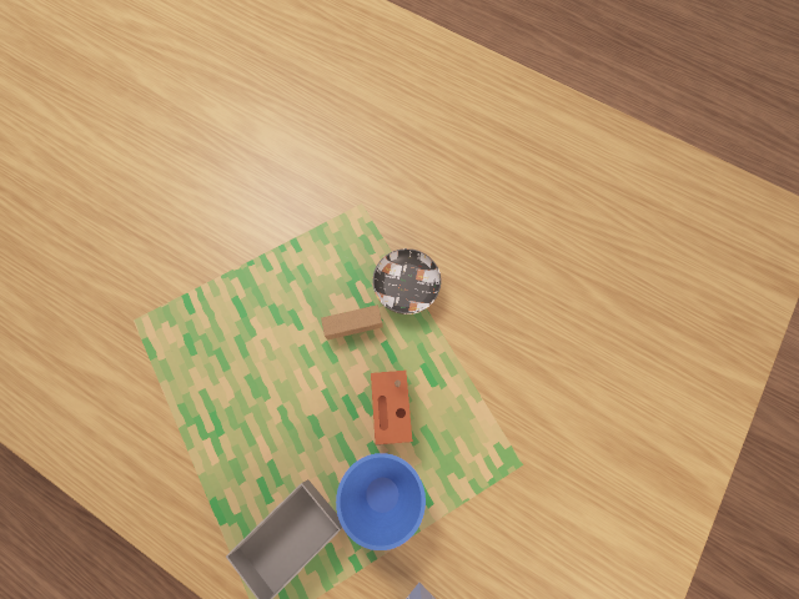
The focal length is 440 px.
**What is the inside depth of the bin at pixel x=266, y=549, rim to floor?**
40 mm

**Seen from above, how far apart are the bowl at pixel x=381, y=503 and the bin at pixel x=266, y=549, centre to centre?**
125 mm

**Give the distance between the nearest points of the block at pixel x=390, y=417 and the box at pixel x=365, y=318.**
66 mm

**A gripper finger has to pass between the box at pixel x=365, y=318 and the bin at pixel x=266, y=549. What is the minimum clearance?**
188 mm

